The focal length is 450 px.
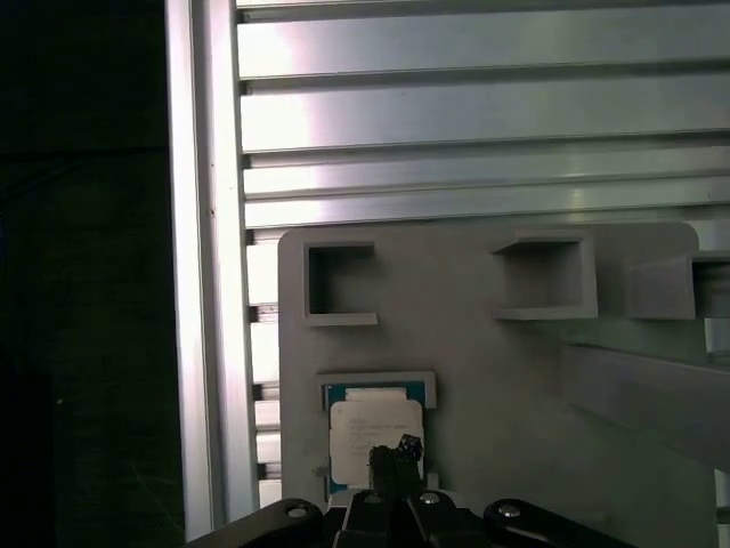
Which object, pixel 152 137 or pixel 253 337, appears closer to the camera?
pixel 253 337

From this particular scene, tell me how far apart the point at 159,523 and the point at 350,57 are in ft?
3.676

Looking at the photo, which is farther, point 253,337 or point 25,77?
point 25,77

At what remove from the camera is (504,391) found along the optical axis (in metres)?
0.226

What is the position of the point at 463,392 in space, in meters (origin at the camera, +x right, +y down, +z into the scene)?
(0.050, 0.056, 0.226)

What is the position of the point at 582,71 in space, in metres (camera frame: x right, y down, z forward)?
(0.118, -0.113, 0.242)

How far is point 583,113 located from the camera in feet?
0.789

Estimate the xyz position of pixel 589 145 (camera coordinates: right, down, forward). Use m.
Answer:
(0.121, -0.072, 0.241)

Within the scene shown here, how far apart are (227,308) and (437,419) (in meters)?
0.121

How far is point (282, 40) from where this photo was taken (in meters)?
0.240

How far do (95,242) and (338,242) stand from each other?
1.058m

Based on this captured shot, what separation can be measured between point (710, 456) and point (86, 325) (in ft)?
3.851

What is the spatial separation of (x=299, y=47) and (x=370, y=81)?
0.042 metres

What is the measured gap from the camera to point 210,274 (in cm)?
23.5

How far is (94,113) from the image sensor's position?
41.93 inches

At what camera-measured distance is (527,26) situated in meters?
0.242

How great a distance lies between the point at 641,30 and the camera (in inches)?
9.56

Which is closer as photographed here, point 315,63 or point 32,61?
point 315,63

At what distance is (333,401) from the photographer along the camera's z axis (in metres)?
0.211

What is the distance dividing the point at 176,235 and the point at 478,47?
18.9cm

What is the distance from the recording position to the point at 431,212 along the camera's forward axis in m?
0.236
